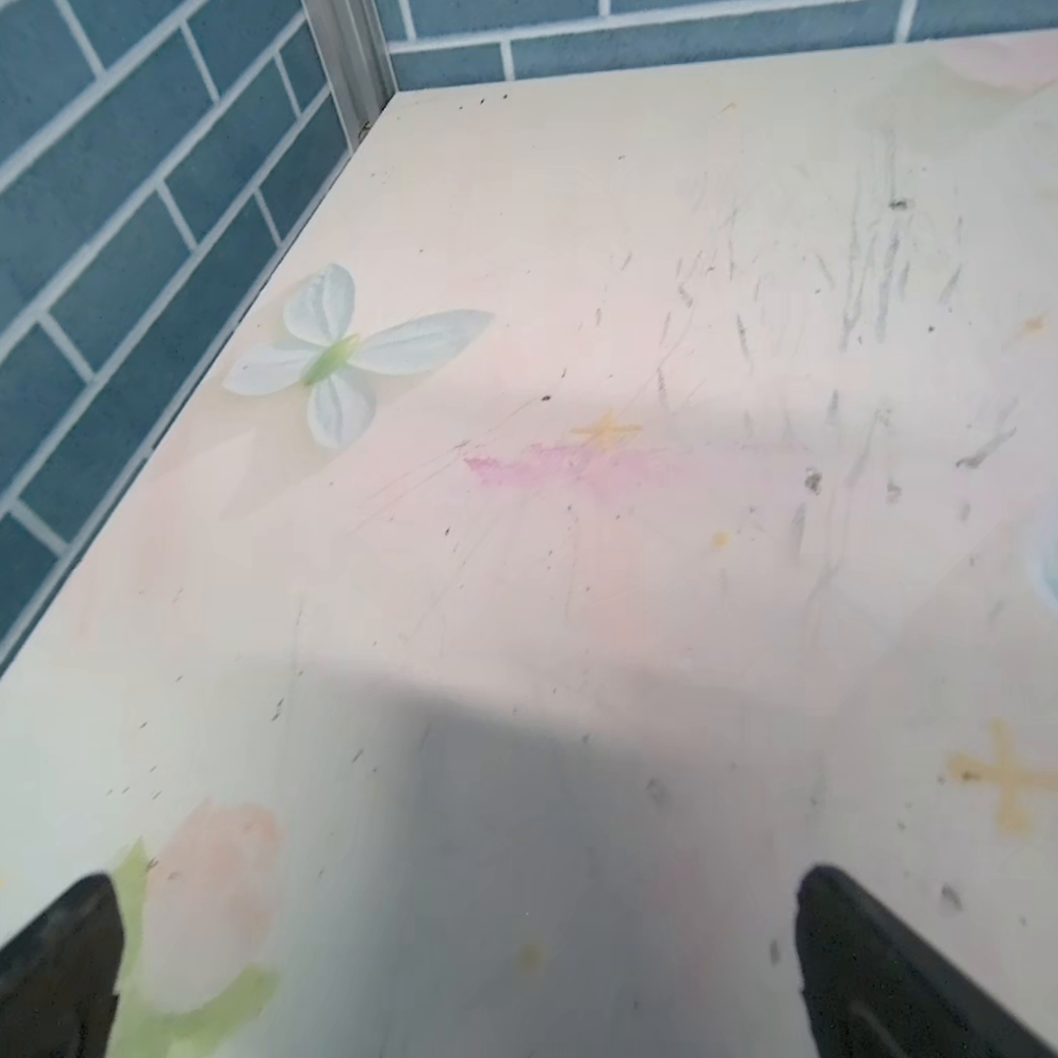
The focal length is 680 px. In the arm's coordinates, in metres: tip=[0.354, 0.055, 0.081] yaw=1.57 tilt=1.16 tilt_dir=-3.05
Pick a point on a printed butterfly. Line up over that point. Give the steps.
Printed butterfly: pixel (337, 354)
Where the gripper would land: (524, 956)
Gap right in the image: about -0.067 m
Gap up in the image: about 0.203 m
Image right, in the arm's axes = (cos(yaw), sin(yaw)) = (cos(1.57), sin(1.57)) = (0.001, 1.000)
Image up, in the arm's axes = (-sin(yaw), cos(yaw)) = (-1.000, 0.001)
Move = gap right * image right + gap up * image up = -0.067 * (0.001, 1.000) + 0.203 * (-1.000, 0.001) = (-0.203, -0.067) m
Target = tip + move = (0.354, 0.055) + (-0.203, -0.067) = (0.151, -0.012) m
Distance to move = sqrt((-0.203)^2 + (-0.067)^2) = 0.214 m
Lined up already (within 0.02 m)? 0.214 >= 0.02, so no
